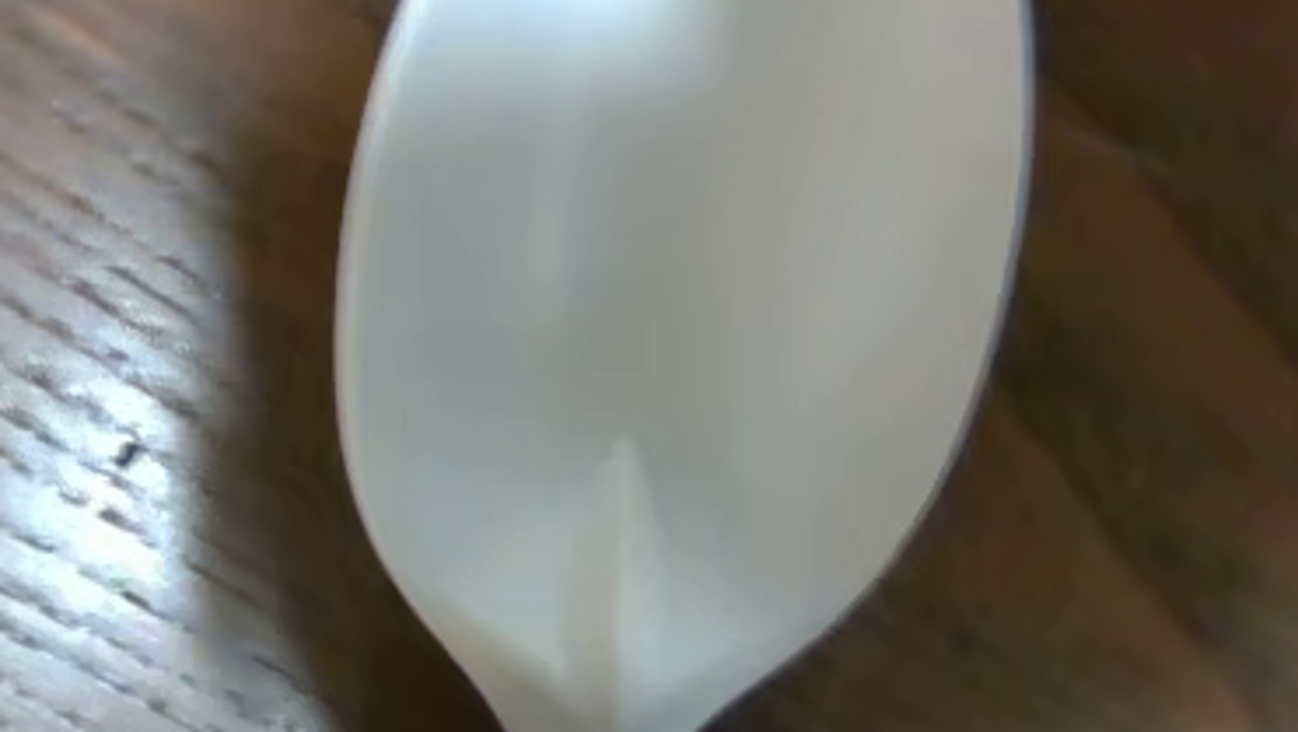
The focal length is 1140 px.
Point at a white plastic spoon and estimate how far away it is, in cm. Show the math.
Pixel: (683, 211)
Opposite edges: (355, 479), (939, 479)
Span in the image = 939 − 355 = 584 px
Physical span ≈ 3.8 cm
Distance = focal length × physical span / span in the image = 1140 × 3.8 / 584 = 7.4 cm
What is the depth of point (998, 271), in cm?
7.0
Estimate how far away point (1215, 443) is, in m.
0.079
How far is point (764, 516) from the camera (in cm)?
7.5
